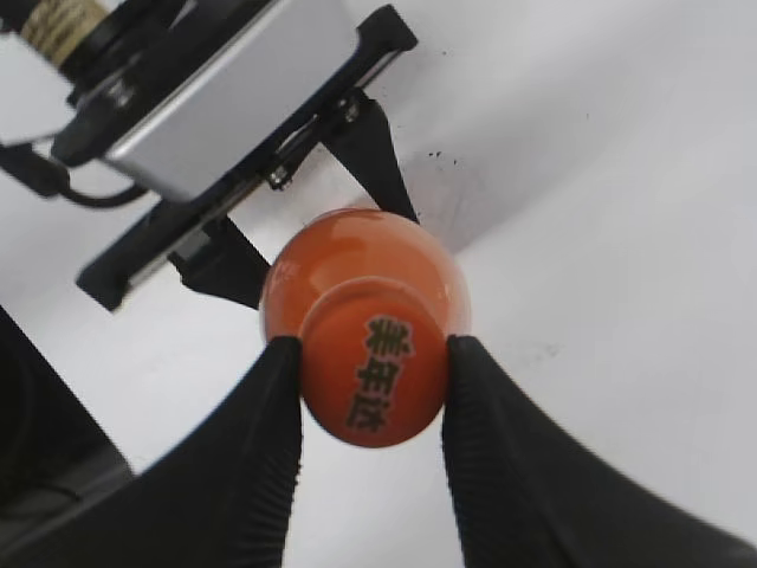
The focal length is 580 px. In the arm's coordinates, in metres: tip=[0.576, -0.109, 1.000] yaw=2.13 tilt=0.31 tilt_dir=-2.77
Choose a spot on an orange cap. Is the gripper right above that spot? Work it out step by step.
Orange cap: pixel (371, 372)
Spot straight below the gripper: (375, 384)
Offset right in the image ≈ -0.002 m
Offset up in the image ≈ 0.007 m
Image right, in the arm's axes = (cos(yaw), sin(yaw)) = (cos(2.13), sin(2.13)) = (-0.531, 0.848)
Image up, in the arm's axes = (-sin(yaw), cos(yaw)) = (-0.848, -0.531)
Move = offset right · image right + offset up · image up = -0.002 · (-0.531, 0.848) + 0.007 · (-0.848, -0.531) = (-0.005, -0.005) m
New position = tip + move = (0.576, -0.109) + (-0.005, -0.005) = (0.571, -0.114) m
Distance to move = √((-0.005)² + (-0.005)²) = 0.007 m
Lined up (within 0.02 m)? 0.007 < 0.02, so yes
